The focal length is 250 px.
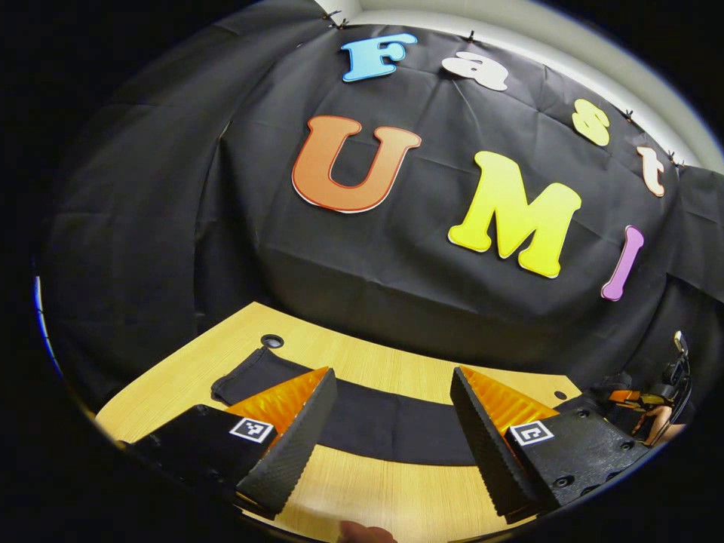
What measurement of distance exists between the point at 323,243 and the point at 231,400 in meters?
0.440

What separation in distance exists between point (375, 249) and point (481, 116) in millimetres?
502

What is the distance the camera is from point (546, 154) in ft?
1.451

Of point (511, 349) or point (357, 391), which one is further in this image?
point (511, 349)

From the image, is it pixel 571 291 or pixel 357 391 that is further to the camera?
pixel 571 291

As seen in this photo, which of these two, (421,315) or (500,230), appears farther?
(421,315)

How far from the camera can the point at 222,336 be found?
0.449 meters

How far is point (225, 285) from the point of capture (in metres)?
0.682

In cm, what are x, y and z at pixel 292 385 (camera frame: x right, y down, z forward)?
(-4.0, 6.9, 11.3)

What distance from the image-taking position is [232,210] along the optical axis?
2.006 ft

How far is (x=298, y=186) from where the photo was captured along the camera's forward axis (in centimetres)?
57.4

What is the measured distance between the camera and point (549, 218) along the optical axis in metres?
0.472

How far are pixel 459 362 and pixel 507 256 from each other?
1.214 ft

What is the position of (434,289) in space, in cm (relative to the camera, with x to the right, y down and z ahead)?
(17.4, 5.1, 55.8)

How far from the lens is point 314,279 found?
0.609m

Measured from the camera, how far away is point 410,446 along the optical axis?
11.08 inches

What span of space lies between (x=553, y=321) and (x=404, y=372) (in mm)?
468
